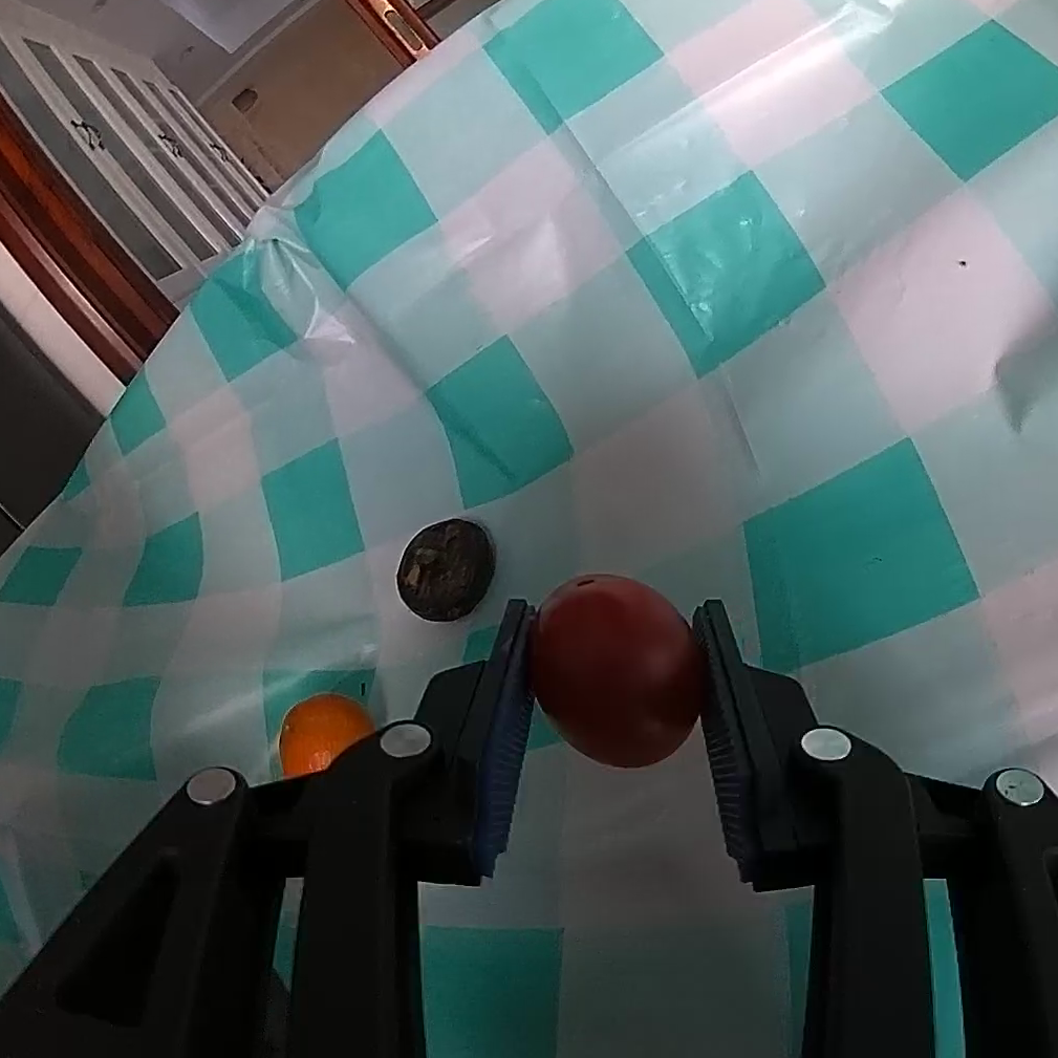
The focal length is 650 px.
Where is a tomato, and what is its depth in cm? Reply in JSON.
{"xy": [322, 725], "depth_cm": 20.1}
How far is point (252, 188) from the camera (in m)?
2.651
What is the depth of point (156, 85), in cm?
211.0
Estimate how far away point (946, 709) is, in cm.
11.5
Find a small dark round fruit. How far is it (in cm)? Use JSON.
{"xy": [612, 657], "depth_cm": 10.4}
